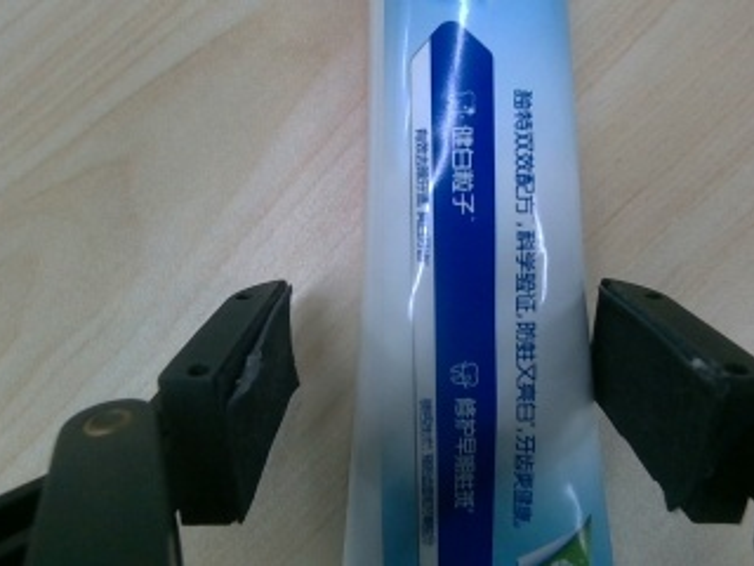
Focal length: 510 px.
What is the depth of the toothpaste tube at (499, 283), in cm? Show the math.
Physical size ≈ 4.0 cm
Edge pixels: (366, 283), (580, 283)
Size in pixels = 580 − 366 = 214 px
Depth = focal length × physical size ÷ size in pixels = 510 × 4.0 ÷ 214 = 9.5 cm
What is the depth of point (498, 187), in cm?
9.1
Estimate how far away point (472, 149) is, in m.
0.091
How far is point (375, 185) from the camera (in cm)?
9.7
